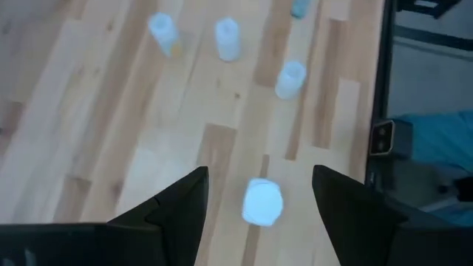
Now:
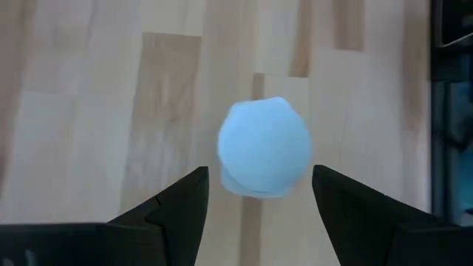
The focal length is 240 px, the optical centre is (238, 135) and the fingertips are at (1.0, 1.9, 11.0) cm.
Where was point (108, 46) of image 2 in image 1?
[186, 128]
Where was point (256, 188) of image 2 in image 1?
[258, 220]
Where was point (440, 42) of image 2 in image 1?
[370, 151]
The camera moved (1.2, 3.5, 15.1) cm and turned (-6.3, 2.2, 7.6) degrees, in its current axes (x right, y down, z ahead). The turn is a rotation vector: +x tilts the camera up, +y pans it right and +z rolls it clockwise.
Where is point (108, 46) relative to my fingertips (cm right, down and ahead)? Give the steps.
Same point in image 1: (186, 128)
Lens distortion: small
With the camera's turn undone = (186, 128) rotated by (6.3, -2.2, -7.6) degrees = (174, 109)
Parallax in x = 174 - 108 = 66 px
Pixels from centre = 174 - 238 = -64 px
Depth = (focal length · move right - pixels from centre · move ahead) / parallax = (240 · 1.2 - (-64) · 15.1) / 66 = (288 - (-966.4)) / 66 = 1254.4 / 66 = 19.0 cm
Right of the camera ≈ -10.5 cm
Down from the camera ≈ -7.1 cm
Offset = (right, down, depth) - fingertips = (-10.5, -7.1, 19.0) - (1.0, 1.9, 11.0) = (-11.5, -9.0, 8.0) cm
Is that point where the fingertips would close? no
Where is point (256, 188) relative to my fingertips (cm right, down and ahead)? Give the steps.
Same point in image 1: (258, 220)
Lens distortion: small
With the camera's turn undone = (258, 220) rotated by (6.3, -2.2, -7.6) degrees = (257, 189)
Parallax in x = 257 - 256 = 1 px, too small to triangulate
Depth by eye ≈ 10.3 cm
Right of the camera = (x - centre x) · depth / focal length = (256 - 238) · 10.3 / 240 = 0.8 cm
Down from the camera = (y - centre y) · depth / focal length = (188 - 135) · 10.3 / 240 = 2.3 cm
Offset = (right, down, depth) - fingertips = (0.8, 2.3, 10.3) - (1.0, 1.9, 11.0) = (-0.2, 0.4, -0.7) cm
Is that point where the fingertips would close? yes
